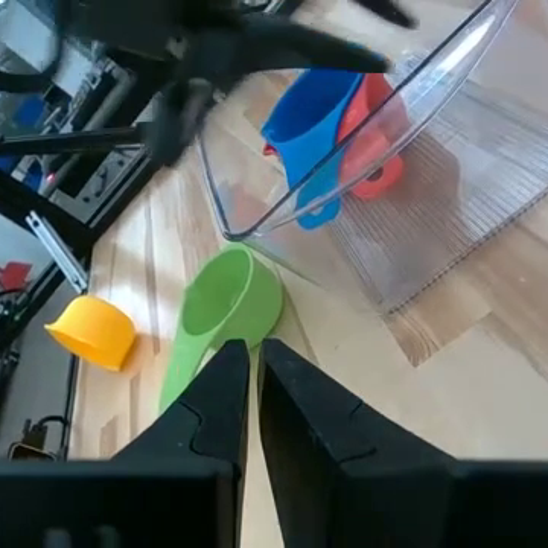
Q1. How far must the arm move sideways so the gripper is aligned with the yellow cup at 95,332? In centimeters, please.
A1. Left 11.1 centimeters.

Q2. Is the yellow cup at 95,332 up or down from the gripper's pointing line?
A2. Down.

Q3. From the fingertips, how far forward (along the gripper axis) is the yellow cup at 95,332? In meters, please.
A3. 0.306 meters.

